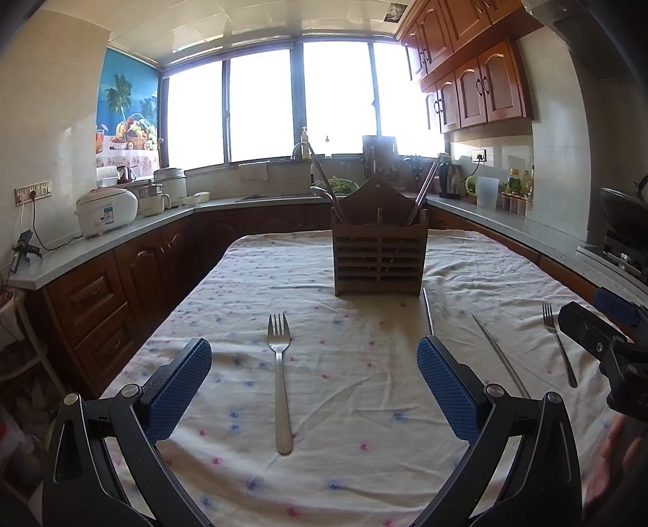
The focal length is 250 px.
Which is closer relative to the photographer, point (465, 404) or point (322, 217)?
point (465, 404)

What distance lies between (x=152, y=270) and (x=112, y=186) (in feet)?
2.622

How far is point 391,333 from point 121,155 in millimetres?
2096

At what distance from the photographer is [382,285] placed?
38.2 centimetres

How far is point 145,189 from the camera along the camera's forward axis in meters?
1.241

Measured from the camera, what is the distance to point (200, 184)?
188.9 cm

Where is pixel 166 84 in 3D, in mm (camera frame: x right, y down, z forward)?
(-1431, -1791, 1657)

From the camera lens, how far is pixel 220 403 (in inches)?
7.80

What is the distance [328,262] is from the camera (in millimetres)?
535

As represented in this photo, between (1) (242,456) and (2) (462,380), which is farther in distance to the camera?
(1) (242,456)

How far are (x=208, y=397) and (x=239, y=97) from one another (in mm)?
2336

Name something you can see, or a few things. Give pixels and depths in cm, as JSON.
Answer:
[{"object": "wooden utensil caddy", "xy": [379, 256], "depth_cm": 36.4}, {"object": "floral tablecloth", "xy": [365, 466], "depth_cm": 13.7}, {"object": "steel fork", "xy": [280, 373], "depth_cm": 23.7}]

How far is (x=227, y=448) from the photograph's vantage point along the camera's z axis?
0.499 ft

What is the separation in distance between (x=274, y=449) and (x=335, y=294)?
270 mm

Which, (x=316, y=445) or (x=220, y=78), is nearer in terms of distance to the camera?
(x=316, y=445)

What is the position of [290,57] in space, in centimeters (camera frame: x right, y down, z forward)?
(-18.8, -183.7, 163.6)

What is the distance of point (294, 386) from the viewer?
221mm

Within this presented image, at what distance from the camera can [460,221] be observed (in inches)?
37.28
